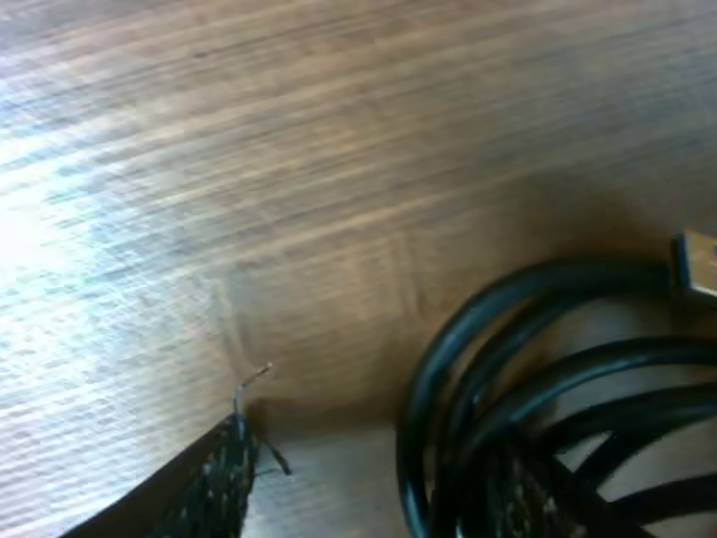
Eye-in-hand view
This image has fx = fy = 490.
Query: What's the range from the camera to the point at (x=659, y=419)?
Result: about 3.5 inches
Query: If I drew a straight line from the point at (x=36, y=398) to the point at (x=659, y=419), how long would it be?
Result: about 4.7 inches
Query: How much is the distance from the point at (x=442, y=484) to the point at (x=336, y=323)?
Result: about 1.5 inches
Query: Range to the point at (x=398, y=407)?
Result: about 4.0 inches
